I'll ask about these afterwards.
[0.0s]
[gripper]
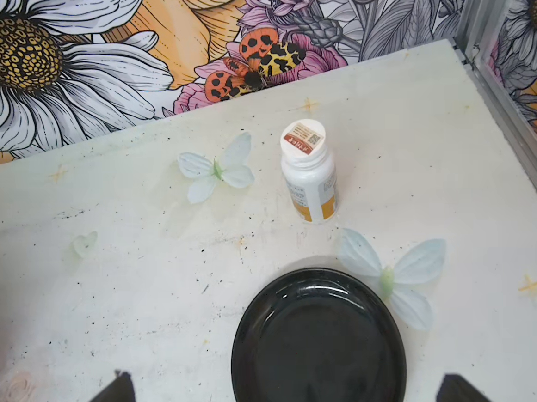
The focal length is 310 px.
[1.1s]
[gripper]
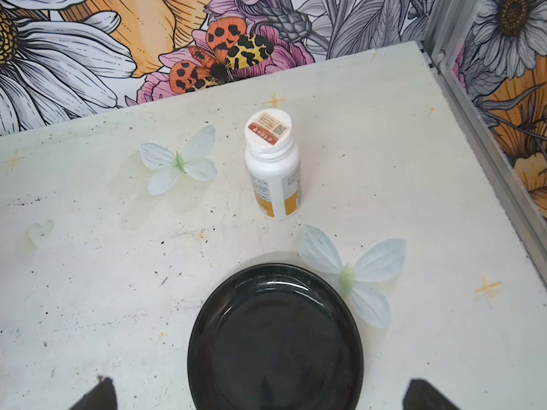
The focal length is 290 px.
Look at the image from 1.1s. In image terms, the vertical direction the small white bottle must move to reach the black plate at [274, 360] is down.
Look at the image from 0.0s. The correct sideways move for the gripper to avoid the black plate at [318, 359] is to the left.
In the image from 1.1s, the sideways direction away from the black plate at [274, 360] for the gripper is left.
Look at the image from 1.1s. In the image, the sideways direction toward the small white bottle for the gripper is right.
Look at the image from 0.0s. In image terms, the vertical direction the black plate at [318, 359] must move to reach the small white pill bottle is up.
